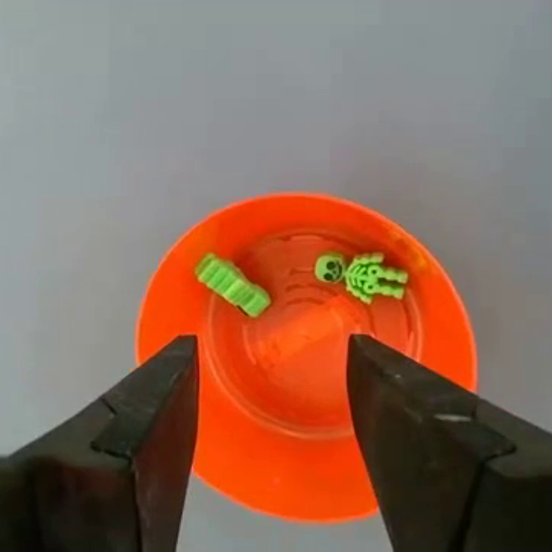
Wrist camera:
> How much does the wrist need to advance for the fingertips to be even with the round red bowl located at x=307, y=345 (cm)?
The gripper's remaining advance to be level with the round red bowl located at x=307, y=345 is 9.2 cm.
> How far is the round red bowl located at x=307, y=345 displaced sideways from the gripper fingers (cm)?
To be in line with the round red bowl located at x=307, y=345, the fingertips should slide 2.3 cm right.
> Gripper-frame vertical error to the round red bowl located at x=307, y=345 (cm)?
The up/down move of the end effector in its own frame that lines it up with the round red bowl located at x=307, y=345 is 4.7 cm down.
